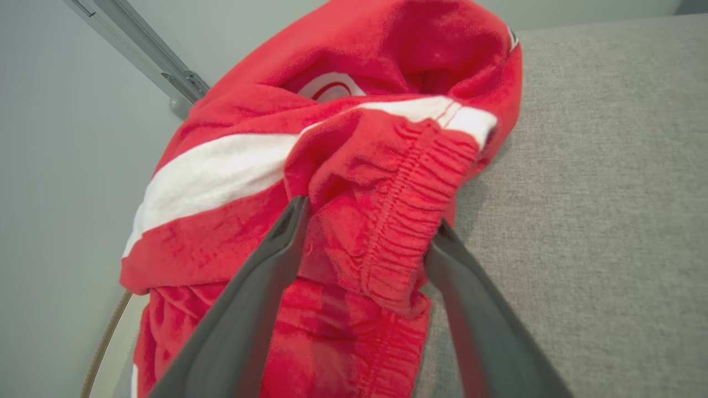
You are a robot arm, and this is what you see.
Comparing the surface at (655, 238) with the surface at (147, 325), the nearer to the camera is the surface at (655, 238).
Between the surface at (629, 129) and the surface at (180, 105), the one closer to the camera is the surface at (629, 129).
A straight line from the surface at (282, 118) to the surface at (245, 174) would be 3.0 cm long.
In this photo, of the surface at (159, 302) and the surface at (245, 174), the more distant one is the surface at (159, 302).
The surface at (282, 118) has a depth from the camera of 12.1 cm.
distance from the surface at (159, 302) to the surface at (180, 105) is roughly 56.2 cm
